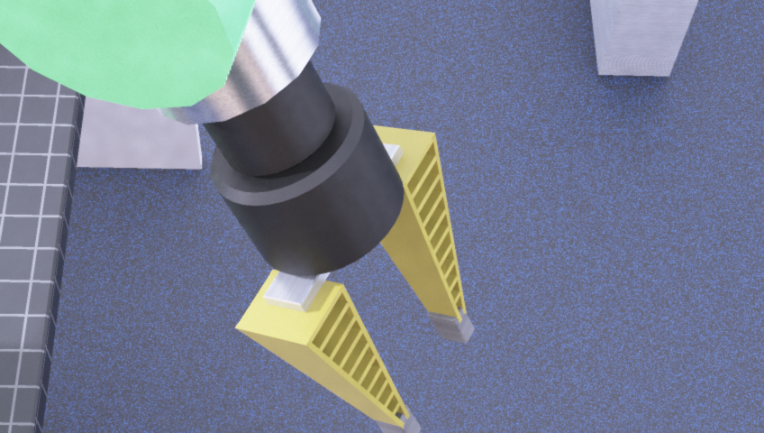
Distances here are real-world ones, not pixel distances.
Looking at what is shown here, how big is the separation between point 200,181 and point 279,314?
56.49 inches

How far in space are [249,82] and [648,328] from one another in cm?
148.2

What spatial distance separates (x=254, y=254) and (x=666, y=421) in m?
0.62

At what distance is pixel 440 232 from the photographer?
2.057ft

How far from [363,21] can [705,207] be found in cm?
61.3

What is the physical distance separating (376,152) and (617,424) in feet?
4.40

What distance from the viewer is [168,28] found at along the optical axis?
1.420 feet

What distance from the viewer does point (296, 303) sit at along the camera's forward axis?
551 mm

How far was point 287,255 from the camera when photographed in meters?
0.55

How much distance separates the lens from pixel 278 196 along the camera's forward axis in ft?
1.71

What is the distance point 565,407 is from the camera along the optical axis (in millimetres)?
1816

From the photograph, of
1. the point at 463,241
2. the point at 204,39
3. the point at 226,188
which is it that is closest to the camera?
the point at 204,39

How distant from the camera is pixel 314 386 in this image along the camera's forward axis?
1.81 meters

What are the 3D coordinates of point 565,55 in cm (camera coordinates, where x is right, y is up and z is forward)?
(29.2, 25.6, 212.5)

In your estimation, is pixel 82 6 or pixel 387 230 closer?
pixel 82 6

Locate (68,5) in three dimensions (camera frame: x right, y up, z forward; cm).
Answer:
(-10.3, 6.9, 43.6)

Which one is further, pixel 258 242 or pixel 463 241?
pixel 463 241

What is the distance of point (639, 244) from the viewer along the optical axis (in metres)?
1.95

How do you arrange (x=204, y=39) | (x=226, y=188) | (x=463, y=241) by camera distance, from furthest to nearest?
(x=463, y=241)
(x=226, y=188)
(x=204, y=39)

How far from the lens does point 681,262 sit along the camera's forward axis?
1.94 metres

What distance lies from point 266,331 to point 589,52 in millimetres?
1650

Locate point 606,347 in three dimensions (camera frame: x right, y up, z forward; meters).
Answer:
(0.314, -0.183, 1.865)

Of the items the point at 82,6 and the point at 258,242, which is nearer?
the point at 82,6
